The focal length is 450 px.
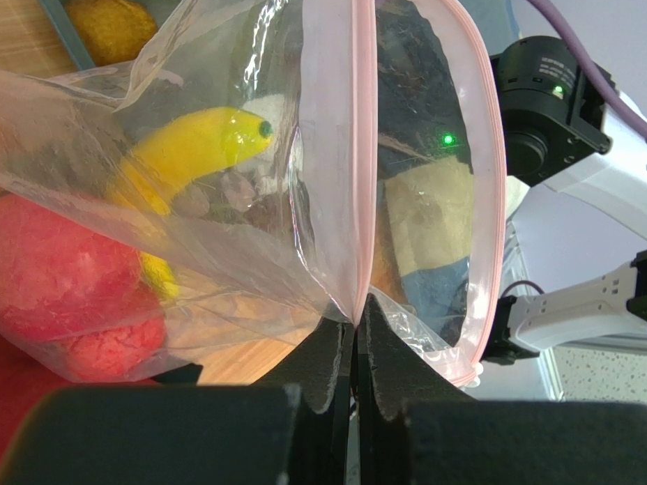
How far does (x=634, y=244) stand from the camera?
0.716m

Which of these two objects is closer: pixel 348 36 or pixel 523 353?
pixel 348 36

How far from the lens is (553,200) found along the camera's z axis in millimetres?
771

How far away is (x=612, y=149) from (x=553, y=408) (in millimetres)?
300

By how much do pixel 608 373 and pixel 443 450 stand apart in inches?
107.91

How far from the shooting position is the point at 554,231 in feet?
2.615

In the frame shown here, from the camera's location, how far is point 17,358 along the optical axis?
11.94 inches

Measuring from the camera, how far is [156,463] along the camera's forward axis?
0.031 m

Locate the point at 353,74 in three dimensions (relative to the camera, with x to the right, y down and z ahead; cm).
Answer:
(0.7, -4.0, 10.8)

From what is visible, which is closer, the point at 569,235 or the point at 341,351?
the point at 341,351

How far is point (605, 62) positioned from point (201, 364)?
0.652 metres

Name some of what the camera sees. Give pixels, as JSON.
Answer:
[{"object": "zip-top bag", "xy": [221, 199]}]

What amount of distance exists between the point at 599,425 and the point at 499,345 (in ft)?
2.019

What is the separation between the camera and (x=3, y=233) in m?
0.234

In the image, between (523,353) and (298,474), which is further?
(523,353)

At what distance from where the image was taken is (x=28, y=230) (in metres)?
0.232

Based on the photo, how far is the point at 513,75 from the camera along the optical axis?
27.6cm

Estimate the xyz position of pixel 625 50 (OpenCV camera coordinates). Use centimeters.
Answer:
(41.3, -26.3, 58.5)
